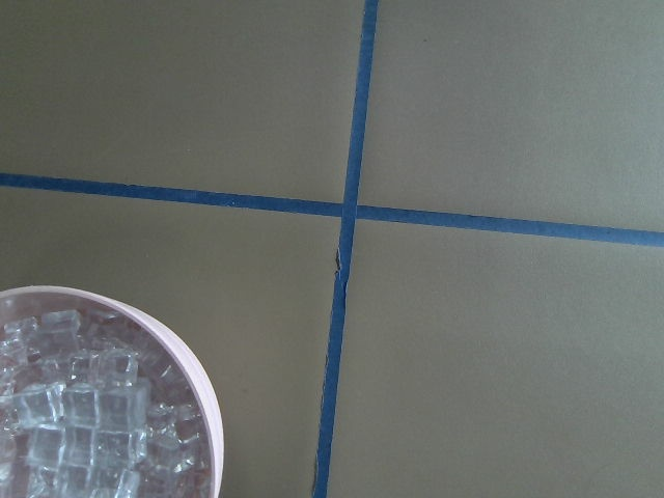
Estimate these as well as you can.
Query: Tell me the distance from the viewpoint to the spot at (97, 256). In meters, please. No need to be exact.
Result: 0.37 meters, roughly.
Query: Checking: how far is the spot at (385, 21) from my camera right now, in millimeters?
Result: The camera is 363 millimeters from the spot at (385, 21).
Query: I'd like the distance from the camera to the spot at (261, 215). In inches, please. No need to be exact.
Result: Roughly 14 inches from the viewpoint.
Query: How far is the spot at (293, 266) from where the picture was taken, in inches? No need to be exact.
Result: Somewhere near 14 inches.
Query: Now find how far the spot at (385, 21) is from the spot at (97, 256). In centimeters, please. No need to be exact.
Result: Roughly 28 centimeters in a straight line.
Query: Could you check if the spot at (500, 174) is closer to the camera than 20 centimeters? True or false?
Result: false
